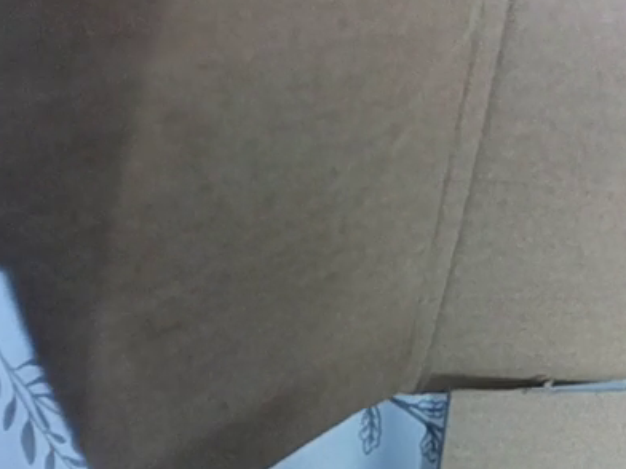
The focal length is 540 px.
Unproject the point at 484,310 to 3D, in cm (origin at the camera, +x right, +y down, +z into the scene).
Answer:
(3.0, 1.3, 9.2)

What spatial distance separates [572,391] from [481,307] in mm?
36

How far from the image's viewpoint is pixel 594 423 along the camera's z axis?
0.103 m

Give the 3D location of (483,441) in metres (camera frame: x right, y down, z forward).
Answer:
(0.035, 0.044, 0.105)

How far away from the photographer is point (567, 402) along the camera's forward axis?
10.3 cm

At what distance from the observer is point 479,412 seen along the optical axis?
104 millimetres

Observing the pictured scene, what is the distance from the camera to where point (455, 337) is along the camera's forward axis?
0.096 m

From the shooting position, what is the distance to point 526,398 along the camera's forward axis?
103 millimetres

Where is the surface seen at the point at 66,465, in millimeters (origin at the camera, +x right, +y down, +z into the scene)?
(-61, 55, 115)

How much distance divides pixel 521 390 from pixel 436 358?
2.1cm

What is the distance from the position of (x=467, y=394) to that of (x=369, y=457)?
1.03 inches

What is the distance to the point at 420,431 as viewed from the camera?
0.112 metres

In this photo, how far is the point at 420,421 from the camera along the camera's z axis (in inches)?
4.40

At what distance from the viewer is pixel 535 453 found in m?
0.103

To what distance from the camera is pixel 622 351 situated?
98 mm
